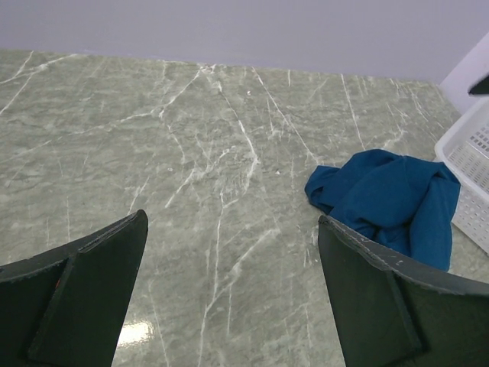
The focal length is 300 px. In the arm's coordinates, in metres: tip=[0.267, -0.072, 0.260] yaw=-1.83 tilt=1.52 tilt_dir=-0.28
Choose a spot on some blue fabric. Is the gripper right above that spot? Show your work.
Blue fabric: pixel (396, 199)
Where the gripper would land: (183, 324)
Offset right in the image: about 0.266 m
Offset up in the image: about 0.160 m
Image right, in the arm's axes = (cos(yaw), sin(yaw)) = (cos(-1.83), sin(-1.83)) = (-0.256, -0.967)
Image up, in the arm's axes = (-sin(yaw), cos(yaw)) = (0.967, -0.256)
Move = offset right * image right + offset up * image up = 0.266 * (-0.256, -0.967) + 0.160 * (0.967, -0.256) = (0.087, -0.298) m
New position = tip + move = (0.267, -0.072) + (0.087, -0.298) = (0.354, -0.370) m
Distance to move = sqrt(0.087^2 + (-0.298)^2) = 0.310 m
Lined up (within 0.02 m)? 0.310 >= 0.02, so no
